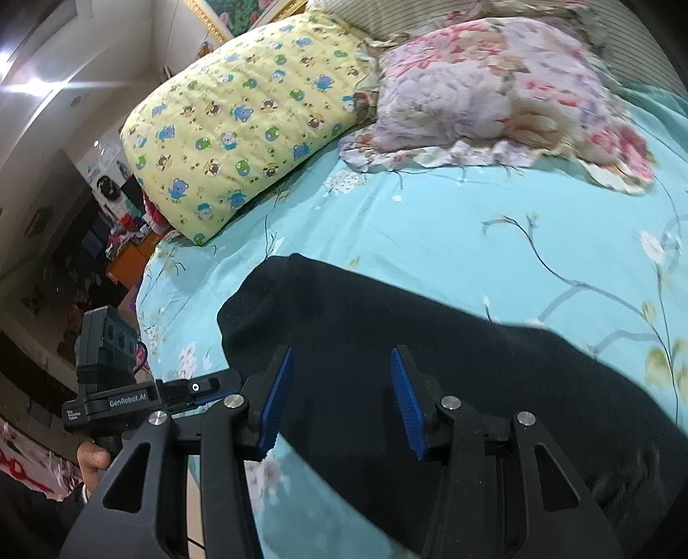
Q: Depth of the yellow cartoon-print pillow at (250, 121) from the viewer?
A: The camera is 35.9 cm from the yellow cartoon-print pillow at (250, 121).
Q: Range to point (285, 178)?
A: It's 46.6 cm away.
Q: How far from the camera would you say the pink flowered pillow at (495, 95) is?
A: About 21.3 cm.
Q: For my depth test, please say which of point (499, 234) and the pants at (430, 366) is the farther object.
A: Point (499, 234) is the farther one.
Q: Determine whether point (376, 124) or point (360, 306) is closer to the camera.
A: That's point (360, 306).
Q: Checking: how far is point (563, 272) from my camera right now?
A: Somewhere near 15.4 cm.
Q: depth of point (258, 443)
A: The depth is 6.5 cm.
